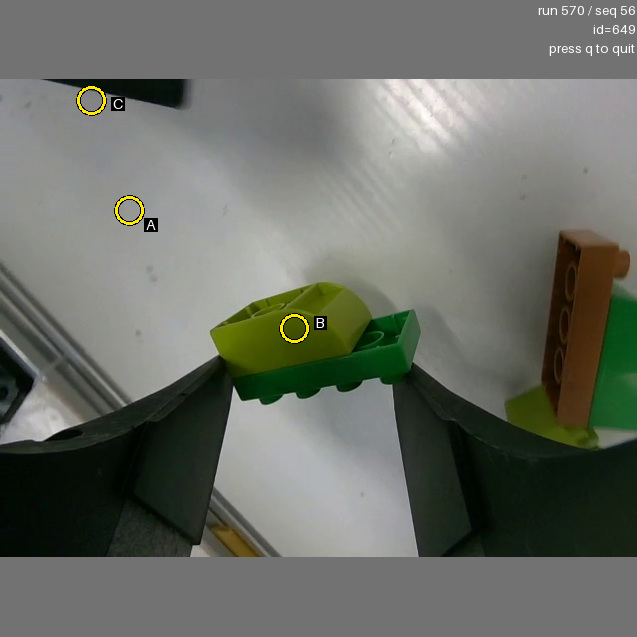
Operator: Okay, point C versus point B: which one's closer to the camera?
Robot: point B
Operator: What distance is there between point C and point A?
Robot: roughly 2.1 inches
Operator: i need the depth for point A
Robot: roughly 7.8 inches
